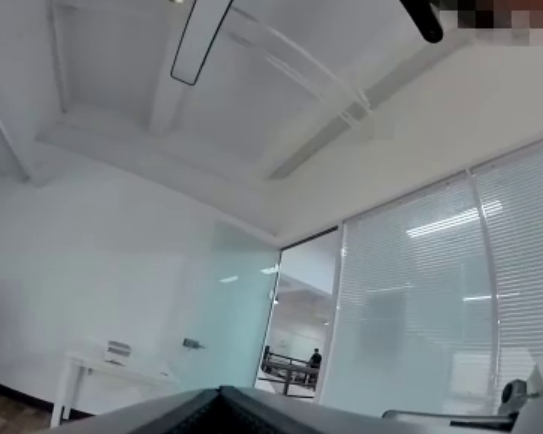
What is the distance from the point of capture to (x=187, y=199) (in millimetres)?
2396

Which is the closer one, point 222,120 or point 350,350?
point 350,350

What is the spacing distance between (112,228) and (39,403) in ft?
5.987

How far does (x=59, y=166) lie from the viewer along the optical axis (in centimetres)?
172.8

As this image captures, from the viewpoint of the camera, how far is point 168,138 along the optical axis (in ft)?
8.871

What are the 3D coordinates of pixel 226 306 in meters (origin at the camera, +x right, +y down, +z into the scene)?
(-0.442, 0.907, 2.161)

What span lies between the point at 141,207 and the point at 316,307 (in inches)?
136.88

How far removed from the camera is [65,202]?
1.648 meters

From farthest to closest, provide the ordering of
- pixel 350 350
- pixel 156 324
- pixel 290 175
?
1. pixel 290 175
2. pixel 156 324
3. pixel 350 350

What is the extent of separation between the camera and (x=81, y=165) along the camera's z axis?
1869 millimetres

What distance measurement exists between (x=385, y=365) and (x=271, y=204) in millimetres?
2427

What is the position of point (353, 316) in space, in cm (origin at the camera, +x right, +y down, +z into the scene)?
(64.4, 70.6, 158.8)

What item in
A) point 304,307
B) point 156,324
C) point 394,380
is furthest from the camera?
point 304,307

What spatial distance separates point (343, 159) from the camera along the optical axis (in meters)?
2.563

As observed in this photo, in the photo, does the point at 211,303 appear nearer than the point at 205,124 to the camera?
Yes

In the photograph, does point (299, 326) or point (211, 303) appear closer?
point (211, 303)

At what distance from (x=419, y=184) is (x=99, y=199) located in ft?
9.045

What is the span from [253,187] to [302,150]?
31.85 inches

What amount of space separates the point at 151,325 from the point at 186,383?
0.680 m

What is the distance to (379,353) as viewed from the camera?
1288mm

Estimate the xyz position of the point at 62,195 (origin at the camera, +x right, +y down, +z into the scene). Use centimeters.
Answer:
(-196.4, -34.5, 165.4)

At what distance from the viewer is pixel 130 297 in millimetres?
1684

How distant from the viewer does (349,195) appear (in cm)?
225.0
